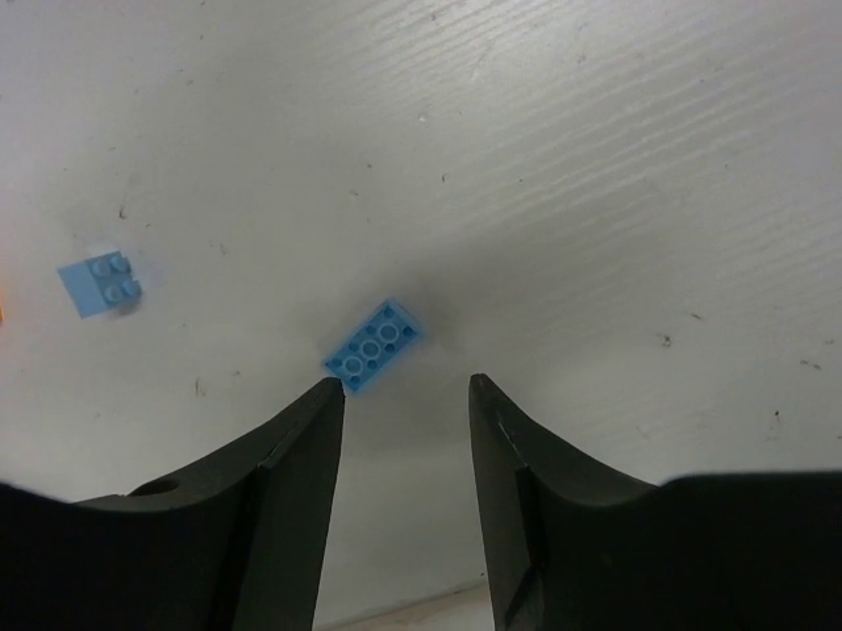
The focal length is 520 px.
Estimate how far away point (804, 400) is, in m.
0.156
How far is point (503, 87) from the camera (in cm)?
13.7
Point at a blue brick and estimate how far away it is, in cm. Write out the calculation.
Pixel: (390, 329)
Opposite edges: (357, 330), (389, 363)
Apparent span = √((389 - 357)² + (363 - 330)²) = 46 px
Real span ≈ 1.4 cm
Depth = focal length × real span / apparent span = 520 × 1.4 / 46 = 15.8 cm
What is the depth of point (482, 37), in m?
0.134
